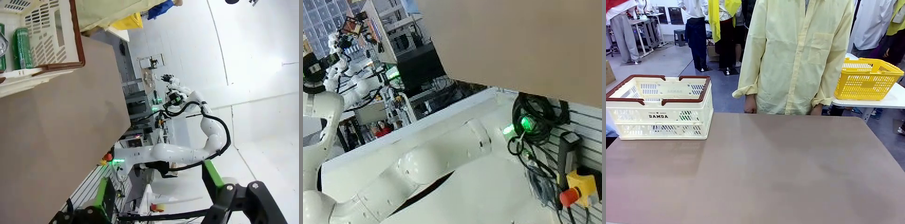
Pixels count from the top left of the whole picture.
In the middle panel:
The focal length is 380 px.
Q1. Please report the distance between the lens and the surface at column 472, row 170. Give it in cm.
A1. 222.9 centimeters

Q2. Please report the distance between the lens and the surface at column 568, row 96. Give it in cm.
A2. 62.8 centimeters

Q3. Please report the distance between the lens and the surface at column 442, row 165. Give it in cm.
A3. 105.2 centimeters

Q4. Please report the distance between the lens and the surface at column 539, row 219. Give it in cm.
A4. 242.5 centimeters

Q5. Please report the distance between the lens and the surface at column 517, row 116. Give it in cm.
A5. 106.5 centimeters

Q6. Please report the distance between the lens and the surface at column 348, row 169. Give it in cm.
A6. 197.8 centimeters

